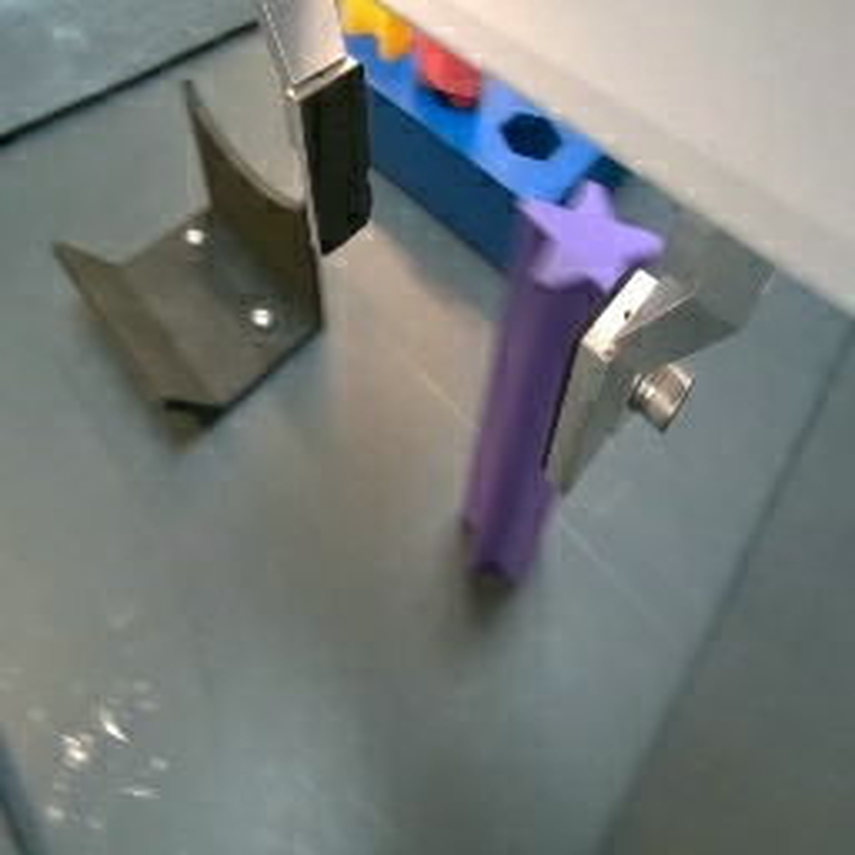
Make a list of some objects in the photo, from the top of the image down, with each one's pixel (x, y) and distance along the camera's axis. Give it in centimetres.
1. red peg: [455, 81], 34.7 cm
2. blue block with holes: [472, 168], 34.1 cm
3. purple star-shaped peg: [566, 262], 15.2 cm
4. black metal bracket: [228, 295], 33.3 cm

